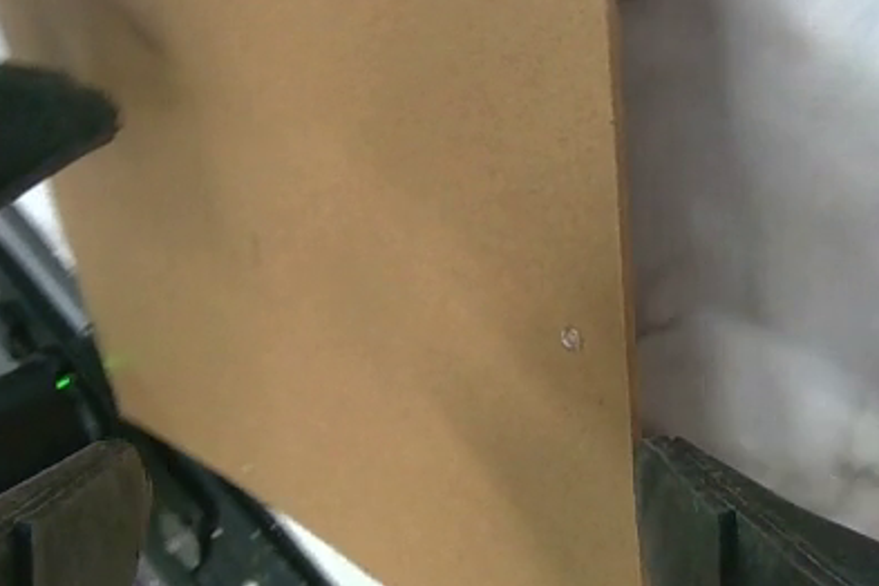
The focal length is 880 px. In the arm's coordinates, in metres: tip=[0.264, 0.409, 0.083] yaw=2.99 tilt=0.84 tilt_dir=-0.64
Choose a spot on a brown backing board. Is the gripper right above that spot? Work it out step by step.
Brown backing board: pixel (345, 229)
Spot straight below the gripper: (566, 349)
Gap right in the image ≈ -0.072 m
Gap up in the image ≈ 0.005 m
Image right, in the arm's axes = (cos(yaw), sin(yaw)) = (cos(2.99), sin(2.99)) = (-0.989, 0.151)
Image up, in the arm's axes = (-sin(yaw), cos(yaw)) = (-0.151, -0.989)
Move = gap right × image right + gap up × image up = -0.072 × (-0.989, 0.151) + 0.005 × (-0.151, -0.989) = (0.070, -0.016) m
Goal = tip + move = (0.264, 0.409) + (0.070, -0.016) = (0.334, 0.393) m
Length of the move = √(0.070² + (-0.016)²) = 0.072 m
Lined up (within 0.02 m)? 0.072 ≥ 0.02, so no
